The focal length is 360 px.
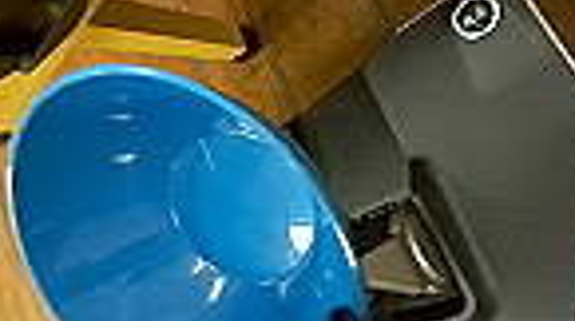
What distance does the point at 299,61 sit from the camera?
0.97 metres

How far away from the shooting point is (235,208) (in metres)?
0.19

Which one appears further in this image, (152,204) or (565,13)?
(565,13)

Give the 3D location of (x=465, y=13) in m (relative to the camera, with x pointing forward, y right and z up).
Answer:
(0.458, 0.231, 0.190)

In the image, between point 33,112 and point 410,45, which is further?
point 410,45

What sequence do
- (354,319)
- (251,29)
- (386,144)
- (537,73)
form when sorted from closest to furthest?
(354,319) → (537,73) → (386,144) → (251,29)

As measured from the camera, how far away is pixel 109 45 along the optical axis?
78.0 centimetres

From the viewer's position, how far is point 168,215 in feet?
0.66

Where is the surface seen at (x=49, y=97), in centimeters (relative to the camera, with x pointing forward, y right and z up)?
(13.7, -8.8, 2.4)

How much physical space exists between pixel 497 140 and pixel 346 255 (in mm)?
413

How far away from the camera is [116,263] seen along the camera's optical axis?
0.597 ft

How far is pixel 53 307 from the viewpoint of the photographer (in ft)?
0.55

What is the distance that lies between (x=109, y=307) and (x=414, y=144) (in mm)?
454

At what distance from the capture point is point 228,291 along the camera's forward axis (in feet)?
0.64

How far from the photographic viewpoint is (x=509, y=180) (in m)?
0.44

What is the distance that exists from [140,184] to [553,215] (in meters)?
0.46

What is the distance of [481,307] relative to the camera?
456 millimetres

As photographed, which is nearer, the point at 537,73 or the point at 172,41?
the point at 537,73

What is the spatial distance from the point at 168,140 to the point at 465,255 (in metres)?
0.43

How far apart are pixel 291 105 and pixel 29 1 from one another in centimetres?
76.6

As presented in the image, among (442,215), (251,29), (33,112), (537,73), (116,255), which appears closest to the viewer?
(33,112)

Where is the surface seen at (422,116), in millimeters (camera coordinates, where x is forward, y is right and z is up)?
(516, 196, 64)

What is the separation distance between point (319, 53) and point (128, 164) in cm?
81.5
